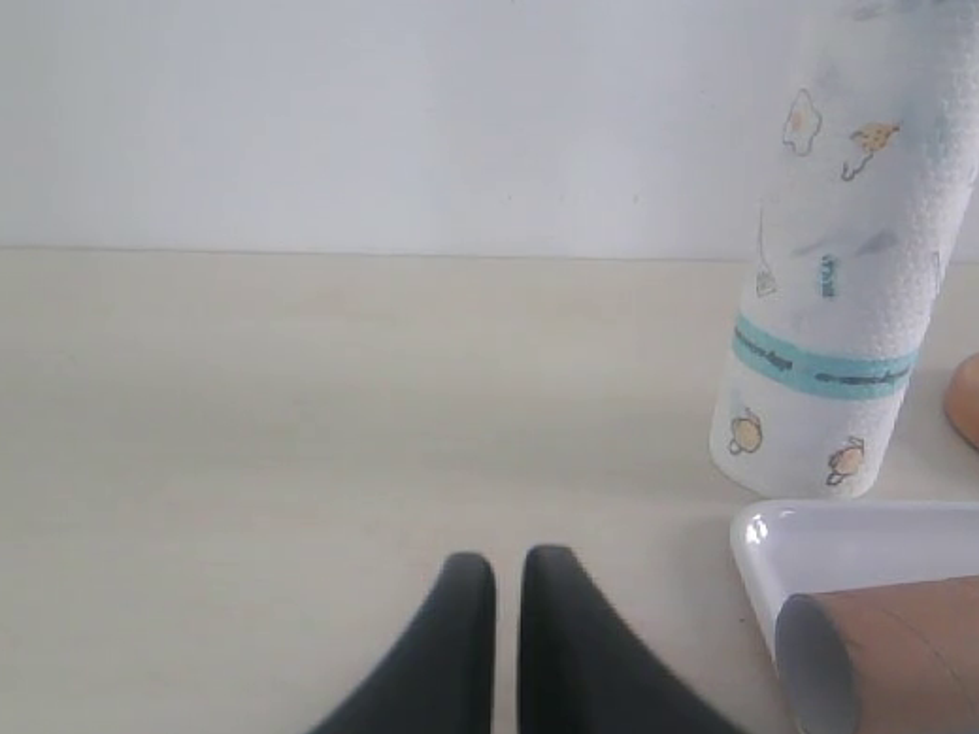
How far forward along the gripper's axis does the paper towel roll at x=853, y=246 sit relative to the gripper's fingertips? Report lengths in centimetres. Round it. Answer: 27
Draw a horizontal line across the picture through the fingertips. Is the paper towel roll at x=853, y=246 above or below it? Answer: above
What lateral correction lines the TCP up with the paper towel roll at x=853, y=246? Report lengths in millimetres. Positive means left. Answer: -137
